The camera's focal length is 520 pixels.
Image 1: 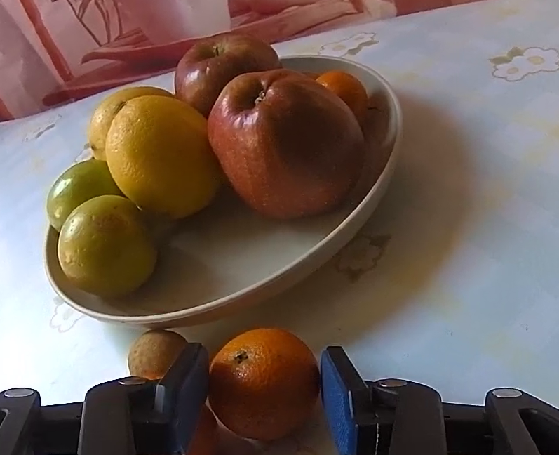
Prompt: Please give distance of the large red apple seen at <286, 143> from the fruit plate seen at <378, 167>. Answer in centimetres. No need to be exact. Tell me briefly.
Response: roughly 5 cm

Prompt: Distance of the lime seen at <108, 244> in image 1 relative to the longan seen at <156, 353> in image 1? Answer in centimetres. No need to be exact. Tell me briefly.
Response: I'd say 7 cm.

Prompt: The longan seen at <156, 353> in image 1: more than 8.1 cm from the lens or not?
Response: Yes.

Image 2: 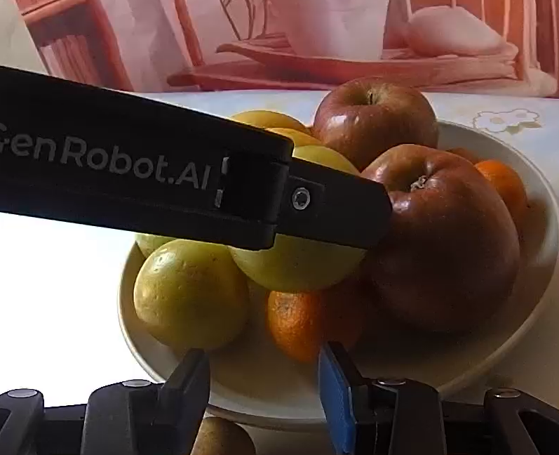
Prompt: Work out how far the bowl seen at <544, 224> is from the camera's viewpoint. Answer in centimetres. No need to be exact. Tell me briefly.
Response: Around 20 cm.

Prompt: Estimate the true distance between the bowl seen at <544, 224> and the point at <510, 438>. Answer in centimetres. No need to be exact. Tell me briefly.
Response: That's roughly 15 cm.

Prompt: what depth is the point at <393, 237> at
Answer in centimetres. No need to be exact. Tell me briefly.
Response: Around 17 cm.

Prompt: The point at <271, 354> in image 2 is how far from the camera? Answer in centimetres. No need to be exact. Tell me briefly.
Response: Roughly 21 cm from the viewpoint.

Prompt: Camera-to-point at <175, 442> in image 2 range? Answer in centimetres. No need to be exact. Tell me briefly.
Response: Close to 9 cm.

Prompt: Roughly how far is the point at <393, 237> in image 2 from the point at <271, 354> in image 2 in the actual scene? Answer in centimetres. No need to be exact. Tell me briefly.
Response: Just about 7 cm.

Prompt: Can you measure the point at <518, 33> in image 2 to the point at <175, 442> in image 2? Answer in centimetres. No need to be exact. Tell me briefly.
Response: That's roughly 46 cm.

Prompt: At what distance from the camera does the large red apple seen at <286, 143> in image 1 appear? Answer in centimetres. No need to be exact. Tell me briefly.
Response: I'd say 21 cm.

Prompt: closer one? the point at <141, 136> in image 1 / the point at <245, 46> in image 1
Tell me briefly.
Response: The point at <141, 136> in image 1 is nearer the lens.

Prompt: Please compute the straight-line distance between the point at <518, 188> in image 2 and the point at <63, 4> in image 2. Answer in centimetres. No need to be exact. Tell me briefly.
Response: Just about 69 cm.

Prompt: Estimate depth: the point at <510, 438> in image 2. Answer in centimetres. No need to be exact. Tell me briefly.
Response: It's 7 cm away.

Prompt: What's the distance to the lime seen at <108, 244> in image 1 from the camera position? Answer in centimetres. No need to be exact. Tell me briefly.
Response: Roughly 23 cm from the viewpoint.

